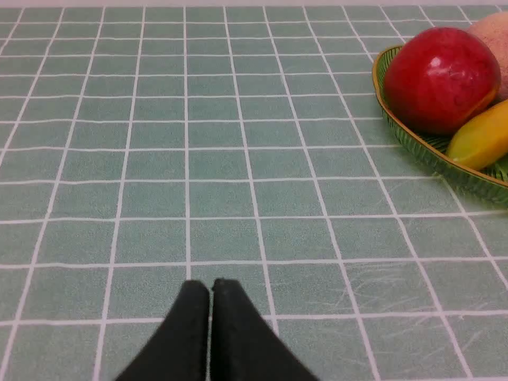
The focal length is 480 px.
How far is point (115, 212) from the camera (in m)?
0.341
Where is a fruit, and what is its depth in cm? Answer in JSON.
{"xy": [442, 74], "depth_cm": 36.1}
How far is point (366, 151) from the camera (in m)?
0.396
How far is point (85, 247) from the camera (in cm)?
31.8
